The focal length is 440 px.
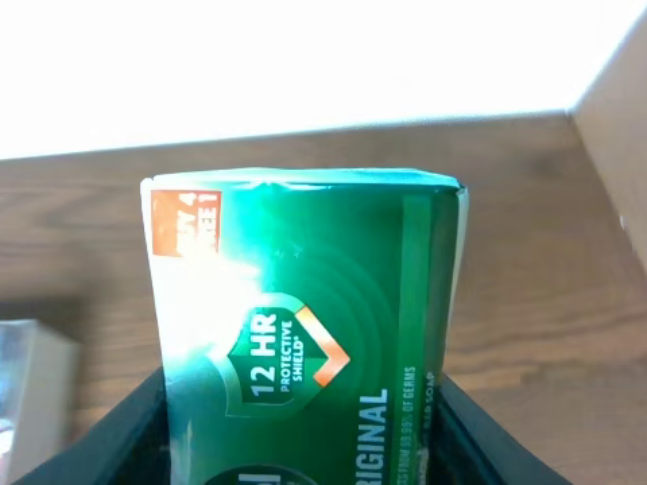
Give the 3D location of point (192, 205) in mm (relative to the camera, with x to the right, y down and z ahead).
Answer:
(-21, -6, 70)

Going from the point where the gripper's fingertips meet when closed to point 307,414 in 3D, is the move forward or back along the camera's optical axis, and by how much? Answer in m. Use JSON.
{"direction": "back", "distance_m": 0.021}

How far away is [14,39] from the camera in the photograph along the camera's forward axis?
404mm

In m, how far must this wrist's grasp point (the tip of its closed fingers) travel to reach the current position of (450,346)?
0.400

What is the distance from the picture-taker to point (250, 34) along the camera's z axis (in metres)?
0.432

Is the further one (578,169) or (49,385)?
(578,169)

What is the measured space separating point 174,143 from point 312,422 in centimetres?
54.5

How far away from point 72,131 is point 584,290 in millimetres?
621

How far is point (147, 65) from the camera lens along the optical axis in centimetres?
44.8

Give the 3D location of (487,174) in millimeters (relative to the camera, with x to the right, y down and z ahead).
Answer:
(205, -86, 561)

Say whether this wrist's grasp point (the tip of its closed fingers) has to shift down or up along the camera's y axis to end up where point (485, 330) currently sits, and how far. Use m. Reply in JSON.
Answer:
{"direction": "down", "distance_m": 0.059}

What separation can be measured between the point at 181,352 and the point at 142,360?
42.4 centimetres

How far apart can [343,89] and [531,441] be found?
416 mm

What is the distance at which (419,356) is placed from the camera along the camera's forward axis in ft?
0.242

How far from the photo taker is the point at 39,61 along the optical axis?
427 millimetres

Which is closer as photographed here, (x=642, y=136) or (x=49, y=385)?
(x=49, y=385)

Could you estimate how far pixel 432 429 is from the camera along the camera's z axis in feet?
0.265

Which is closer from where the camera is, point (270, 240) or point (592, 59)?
point (270, 240)

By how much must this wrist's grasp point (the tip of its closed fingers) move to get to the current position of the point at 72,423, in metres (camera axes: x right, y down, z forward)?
(-0.245, 0.146, 0.325)

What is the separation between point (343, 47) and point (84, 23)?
0.255 meters

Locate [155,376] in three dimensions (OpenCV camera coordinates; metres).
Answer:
(-0.032, 0.025, 0.081)

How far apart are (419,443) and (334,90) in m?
0.485

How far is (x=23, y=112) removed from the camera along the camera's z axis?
47.9cm

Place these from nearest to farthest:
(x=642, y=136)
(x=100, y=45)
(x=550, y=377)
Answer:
1. (x=100, y=45)
2. (x=550, y=377)
3. (x=642, y=136)

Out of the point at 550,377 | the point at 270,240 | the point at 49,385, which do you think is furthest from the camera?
the point at 550,377

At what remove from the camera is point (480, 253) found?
0.511m

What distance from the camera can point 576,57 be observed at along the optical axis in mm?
517
